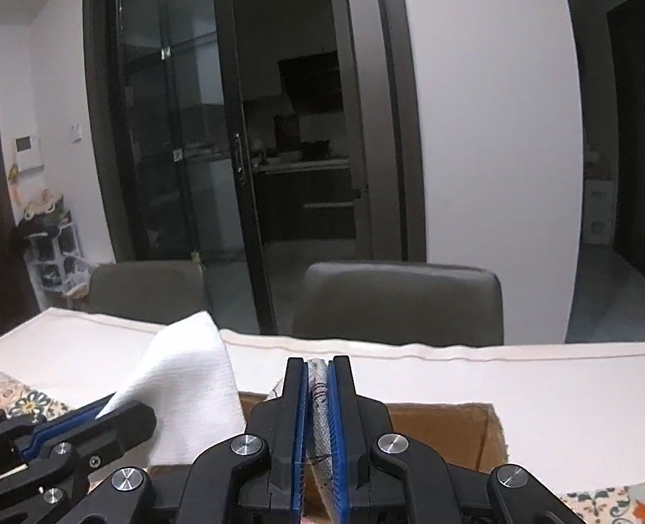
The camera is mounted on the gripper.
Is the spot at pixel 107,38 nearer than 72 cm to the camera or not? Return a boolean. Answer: false
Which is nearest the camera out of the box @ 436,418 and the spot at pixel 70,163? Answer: the box @ 436,418
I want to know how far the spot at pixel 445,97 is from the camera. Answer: approximately 118 cm
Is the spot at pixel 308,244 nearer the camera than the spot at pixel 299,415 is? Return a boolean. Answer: false
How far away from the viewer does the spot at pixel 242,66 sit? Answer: approximately 337 cm
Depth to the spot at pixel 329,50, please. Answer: approximately 311 cm
